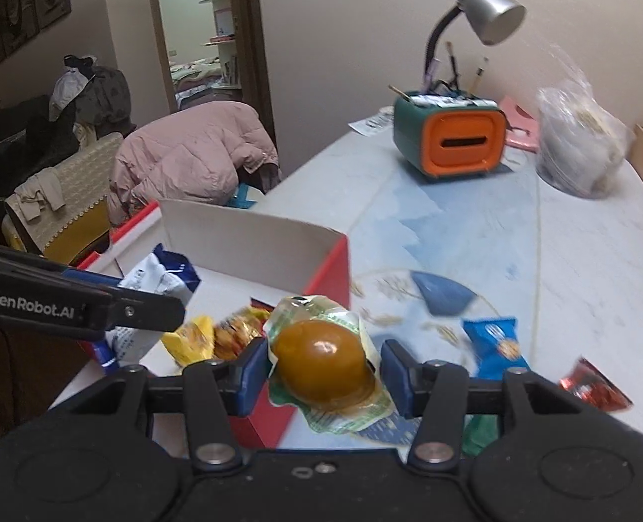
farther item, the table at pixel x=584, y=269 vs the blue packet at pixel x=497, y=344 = the table
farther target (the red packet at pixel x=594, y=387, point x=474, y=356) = point x=474, y=356
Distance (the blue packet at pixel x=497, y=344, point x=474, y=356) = 4.1 centimeters
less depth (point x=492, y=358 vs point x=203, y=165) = point x=492, y=358
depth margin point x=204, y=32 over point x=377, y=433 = 264.1 centimeters
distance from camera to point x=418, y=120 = 58.7 centimeters
